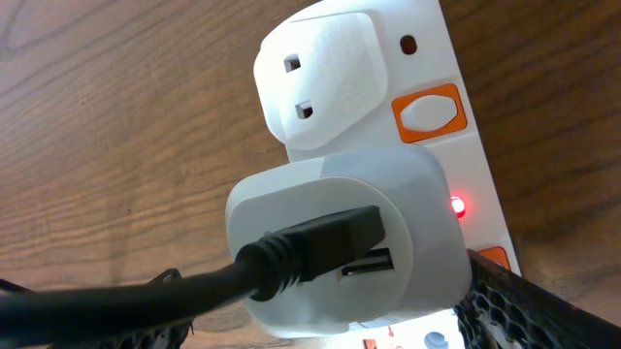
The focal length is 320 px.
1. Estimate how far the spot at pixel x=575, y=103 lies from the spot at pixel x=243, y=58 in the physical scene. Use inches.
5.4 in.
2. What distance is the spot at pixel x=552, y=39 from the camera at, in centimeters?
10.5 cm.
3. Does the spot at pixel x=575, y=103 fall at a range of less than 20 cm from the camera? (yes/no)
Yes.
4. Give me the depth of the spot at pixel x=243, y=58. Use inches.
6.2 in.
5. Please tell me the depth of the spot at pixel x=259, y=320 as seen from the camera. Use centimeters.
9.3 cm.
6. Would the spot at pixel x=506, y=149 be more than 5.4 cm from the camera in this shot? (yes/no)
Yes.
